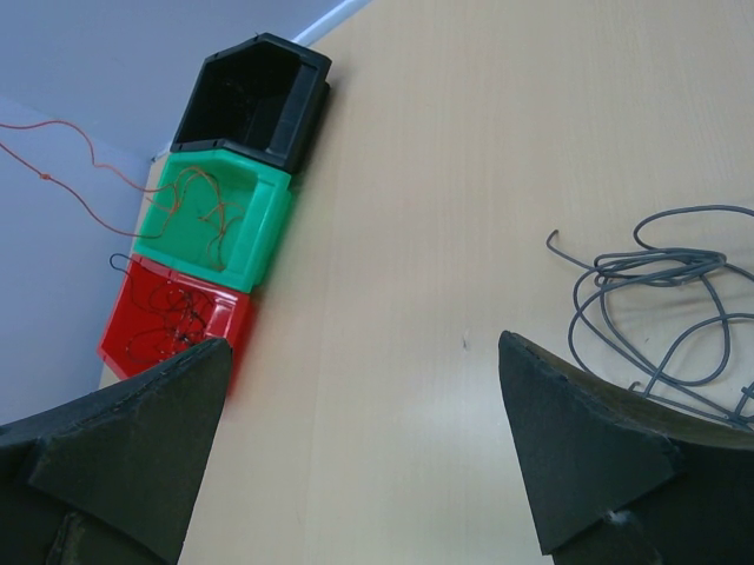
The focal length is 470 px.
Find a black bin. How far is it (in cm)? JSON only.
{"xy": [260, 91], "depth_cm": 54.8}
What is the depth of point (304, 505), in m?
0.349
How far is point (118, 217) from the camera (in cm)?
81.3
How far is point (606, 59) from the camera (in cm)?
27.8
